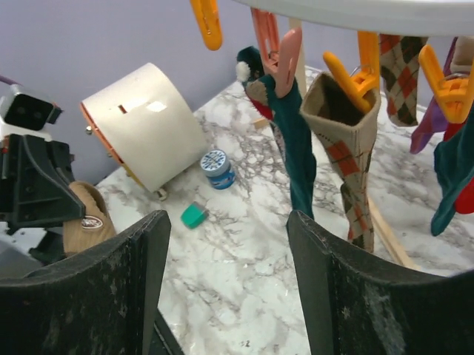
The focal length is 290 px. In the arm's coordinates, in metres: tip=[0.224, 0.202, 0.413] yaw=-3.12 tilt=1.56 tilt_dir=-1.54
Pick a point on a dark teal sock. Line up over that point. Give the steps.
Dark teal sock: at (453, 153)
Where the gripper would land: (299, 349)
Gap right in the picture ≈ 0.184 m
Gap up in the picture ≈ 0.110 m
Picture right, in the arm's axes = (cos(yaw), sin(yaw)) = (cos(-3.12), sin(-3.12)) = (-1.000, -0.022)
Picture up, in the arm's axes = (-sin(yaw), cos(yaw)) = (0.022, -1.000)
Move = gap right × picture right + gap up × picture up = 0.184 × (-1.000, -0.022) + 0.110 × (0.022, -1.000) = (-0.182, -0.114) m
Goal = tip + move = (0.224, 0.202) + (-0.182, -0.114) = (0.042, 0.088) m
Length of the move = √((-0.182)² + (-0.114)²) = 0.215 m
Lined up before the move (within 0.02 m)? 0.215 ≥ 0.02, so no
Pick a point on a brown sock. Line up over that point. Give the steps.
Brown sock: at (346, 132)
Where the gripper would land: (299, 349)
Gap right in the picture ≈ 0.072 m
Gap up in the picture ≈ 0.058 m
Picture right, in the arm's axes = (cos(yaw), sin(yaw)) = (cos(-3.12), sin(-3.12)) = (-1.000, -0.022)
Picture up, in the arm's axes = (-sin(yaw), cos(yaw)) = (0.022, -1.000)
Move = gap right × picture right + gap up × picture up = 0.072 × (-1.000, -0.022) + 0.058 × (0.022, -1.000) = (-0.071, -0.060) m
Goal = tip + move = (0.224, 0.202) + (-0.071, -0.060) = (0.153, 0.142) m
Length of the move = √((-0.071)² + (-0.060)²) = 0.093 m
Lined up before the move (within 0.02 m)? 0.093 ≥ 0.02, so no
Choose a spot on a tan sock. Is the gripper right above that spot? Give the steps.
Tan sock: at (84, 233)
Where the gripper would land: (299, 349)
Gap right in the picture ≈ -0.171 m
Gap up in the picture ≈ 0.059 m
Picture right, in the arm's axes = (cos(yaw), sin(yaw)) = (cos(-3.12), sin(-3.12)) = (-1.000, -0.022)
Picture up, in the arm's axes = (-sin(yaw), cos(yaw)) = (0.022, -1.000)
Move = gap right × picture right + gap up × picture up = -0.171 × (-1.000, -0.022) + 0.059 × (0.022, -1.000) = (0.172, -0.055) m
Goal = tip + move = (0.224, 0.202) + (0.172, -0.055) = (0.396, 0.147) m
Length of the move = √(0.172² + (-0.055)²) = 0.181 m
Lined up (within 0.02 m)? 0.181 ≥ 0.02, so no
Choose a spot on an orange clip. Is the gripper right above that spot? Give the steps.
Orange clip: at (356, 85)
Where the gripper would land: (299, 349)
Gap right in the picture ≈ 0.083 m
Gap up in the picture ≈ 0.078 m
Picture right, in the arm's axes = (cos(yaw), sin(yaw)) = (cos(-3.12), sin(-3.12)) = (-1.000, -0.022)
Picture up, in the arm's axes = (-sin(yaw), cos(yaw)) = (0.022, -1.000)
Move = gap right × picture right + gap up × picture up = 0.083 × (-1.000, -0.022) + 0.078 × (0.022, -1.000) = (-0.081, -0.080) m
Goal = tip + move = (0.224, 0.202) + (-0.081, -0.080) = (0.143, 0.122) m
Length of the move = √((-0.081)² + (-0.080)²) = 0.114 m
Lined up (within 0.02 m)? 0.114 ≥ 0.02, so no
